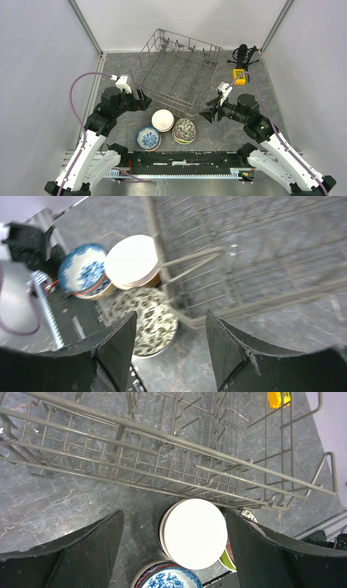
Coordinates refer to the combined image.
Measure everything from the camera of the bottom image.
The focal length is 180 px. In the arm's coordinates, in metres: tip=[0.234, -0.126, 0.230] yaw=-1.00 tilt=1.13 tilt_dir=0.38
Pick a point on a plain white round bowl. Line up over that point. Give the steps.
Plain white round bowl: at (194, 532)
Spot straight below the gripper: (133, 521)
Offset right in the image ≈ 0.081 m
Offset up in the image ≈ -0.021 m
Image right, in the arm's axes = (cos(yaw), sin(yaw)) = (cos(-1.00), sin(-1.00)) = (0.540, -0.841)
Image up, in the arm's axes = (-sin(yaw), cos(yaw)) = (0.841, 0.540)
Move = offset right * image right + offset up * image up = 0.081 * (0.540, -0.841) + (-0.021) * (0.841, 0.540) = (0.026, -0.079) m
Target = tip + move = (0.234, -0.126) + (0.026, -0.079) = (0.260, -0.205) m
Length of the move = sqrt(0.026^2 + (-0.079)^2) = 0.083 m
Lined up already (within 0.02 m)? 0.083 >= 0.02, so no
